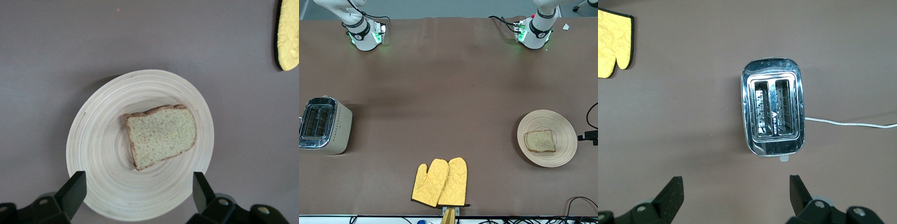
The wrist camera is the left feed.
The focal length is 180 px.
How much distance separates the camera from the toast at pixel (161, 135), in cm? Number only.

36.0

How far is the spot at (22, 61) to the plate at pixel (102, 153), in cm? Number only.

20.3

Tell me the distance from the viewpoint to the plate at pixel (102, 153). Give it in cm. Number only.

33.7

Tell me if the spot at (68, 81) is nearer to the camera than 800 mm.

Yep

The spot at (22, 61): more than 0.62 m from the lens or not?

Nope

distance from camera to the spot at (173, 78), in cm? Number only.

34.4

